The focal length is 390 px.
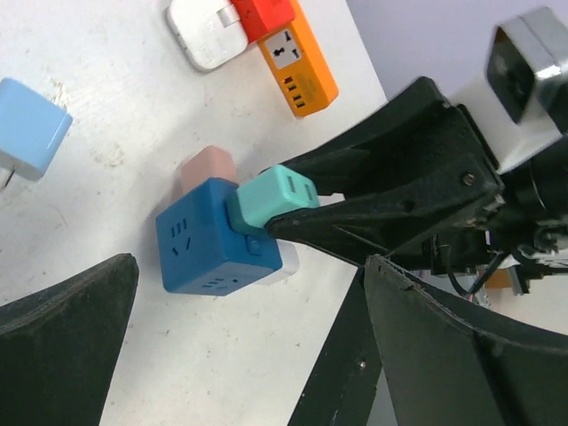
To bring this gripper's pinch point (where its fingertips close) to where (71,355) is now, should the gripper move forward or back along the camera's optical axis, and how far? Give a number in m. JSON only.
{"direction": "back", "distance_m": 0.051}

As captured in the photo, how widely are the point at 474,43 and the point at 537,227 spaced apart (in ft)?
1.505

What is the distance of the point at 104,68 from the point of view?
0.923 ft

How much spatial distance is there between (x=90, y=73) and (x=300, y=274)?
281mm

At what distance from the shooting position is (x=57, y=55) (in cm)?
25.5

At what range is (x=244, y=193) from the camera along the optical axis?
233 mm

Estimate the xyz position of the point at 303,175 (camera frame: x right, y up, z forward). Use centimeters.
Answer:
(1.2, 2.4, 25.3)

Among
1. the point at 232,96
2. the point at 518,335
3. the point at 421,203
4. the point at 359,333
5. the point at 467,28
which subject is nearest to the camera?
the point at 518,335

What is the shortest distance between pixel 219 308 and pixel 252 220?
0.449 feet

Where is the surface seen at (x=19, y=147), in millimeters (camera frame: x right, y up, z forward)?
(-148, 37, 206)

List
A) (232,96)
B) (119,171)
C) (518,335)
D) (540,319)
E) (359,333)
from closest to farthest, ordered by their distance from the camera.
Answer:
(518,335)
(119,171)
(232,96)
(359,333)
(540,319)

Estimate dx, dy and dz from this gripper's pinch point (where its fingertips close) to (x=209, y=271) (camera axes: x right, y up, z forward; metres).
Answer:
(-0.032, -0.017, 0.082)

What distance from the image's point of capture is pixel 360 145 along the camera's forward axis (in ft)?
0.803

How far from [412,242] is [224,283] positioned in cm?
12.4

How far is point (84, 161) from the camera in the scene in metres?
0.260

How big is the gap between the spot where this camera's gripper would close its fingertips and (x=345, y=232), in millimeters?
109

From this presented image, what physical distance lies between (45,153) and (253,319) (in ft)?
0.751

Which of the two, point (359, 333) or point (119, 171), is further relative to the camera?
point (359, 333)

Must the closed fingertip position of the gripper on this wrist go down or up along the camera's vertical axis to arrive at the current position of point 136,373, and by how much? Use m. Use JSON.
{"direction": "down", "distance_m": 0.096}

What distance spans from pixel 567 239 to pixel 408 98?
0.603 feet

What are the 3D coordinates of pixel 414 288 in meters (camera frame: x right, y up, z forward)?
(0.035, -0.020, 0.104)

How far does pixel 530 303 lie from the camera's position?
254.1 centimetres

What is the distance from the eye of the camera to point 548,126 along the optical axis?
20.3 cm

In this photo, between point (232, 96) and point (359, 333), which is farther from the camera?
point (359, 333)

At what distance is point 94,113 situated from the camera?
0.888 ft

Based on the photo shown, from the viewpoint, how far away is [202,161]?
0.287 m
